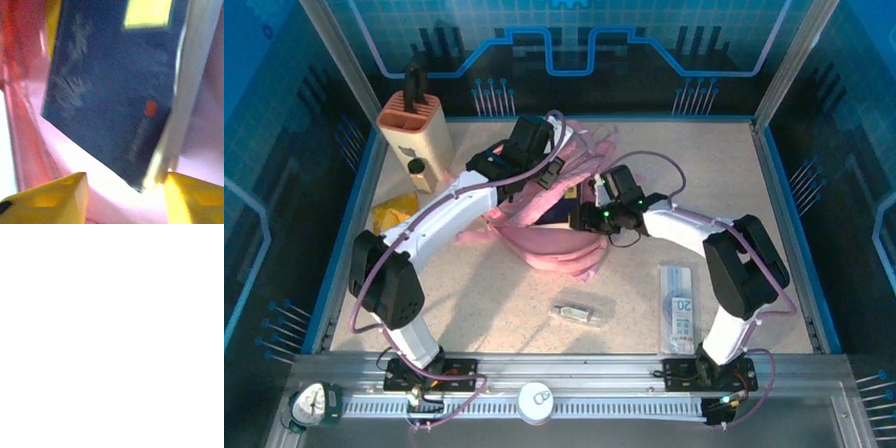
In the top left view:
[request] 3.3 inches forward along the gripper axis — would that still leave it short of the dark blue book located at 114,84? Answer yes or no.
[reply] no
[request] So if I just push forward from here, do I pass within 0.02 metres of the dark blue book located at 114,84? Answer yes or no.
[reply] no
